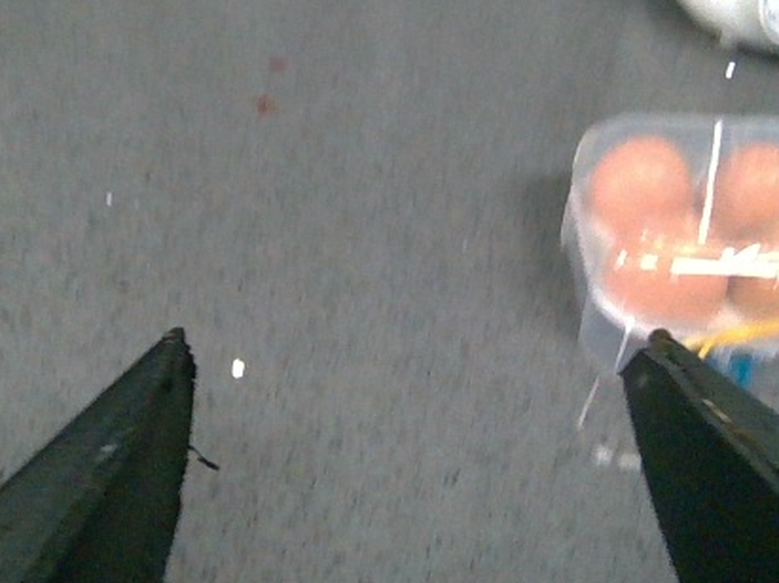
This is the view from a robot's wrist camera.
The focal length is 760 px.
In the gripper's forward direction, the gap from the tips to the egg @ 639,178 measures 181 millimeters.
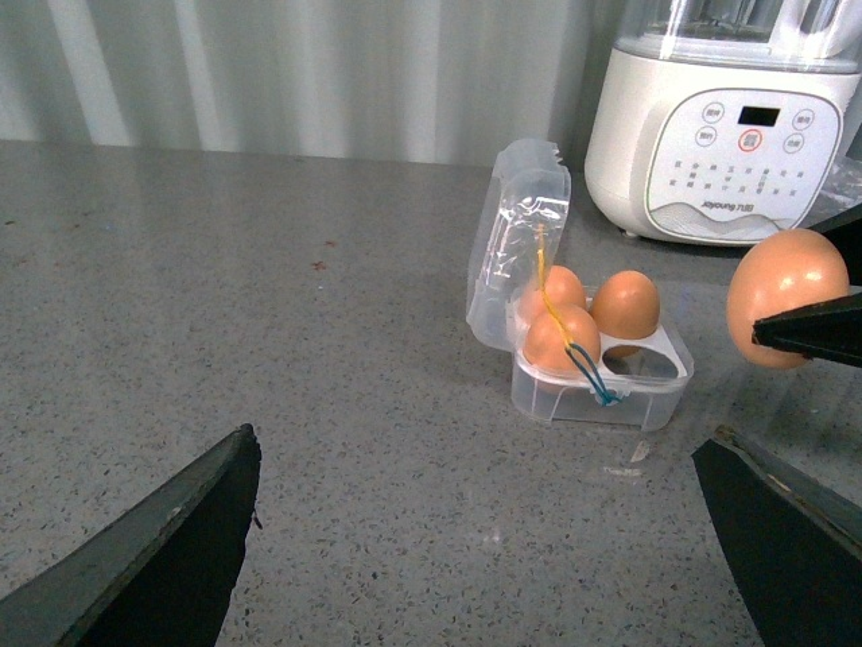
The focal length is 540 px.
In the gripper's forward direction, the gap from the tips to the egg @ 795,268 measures 118 millimeters.
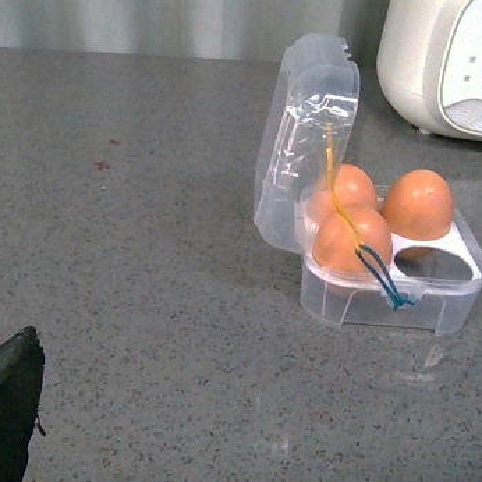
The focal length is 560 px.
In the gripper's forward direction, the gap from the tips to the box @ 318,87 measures 175 millimeters.
